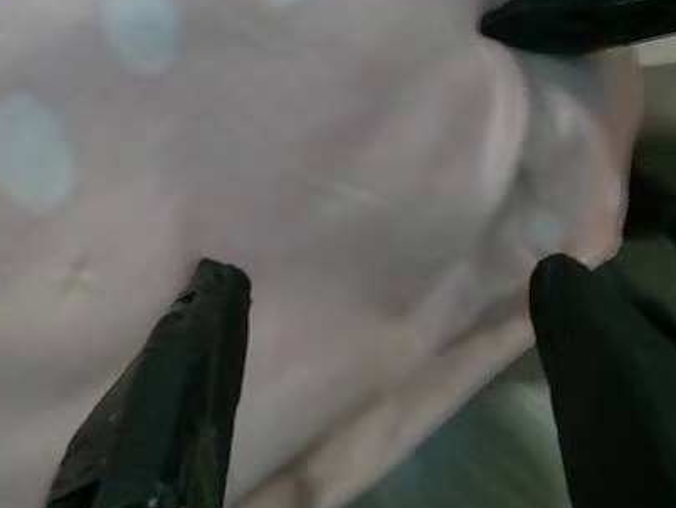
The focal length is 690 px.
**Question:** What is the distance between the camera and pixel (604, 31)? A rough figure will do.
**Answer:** The camera is 20 cm from pixel (604, 31).

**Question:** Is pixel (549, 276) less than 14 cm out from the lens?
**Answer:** Yes.

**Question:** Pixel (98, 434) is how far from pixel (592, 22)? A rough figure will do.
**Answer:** Around 19 cm, point to point.

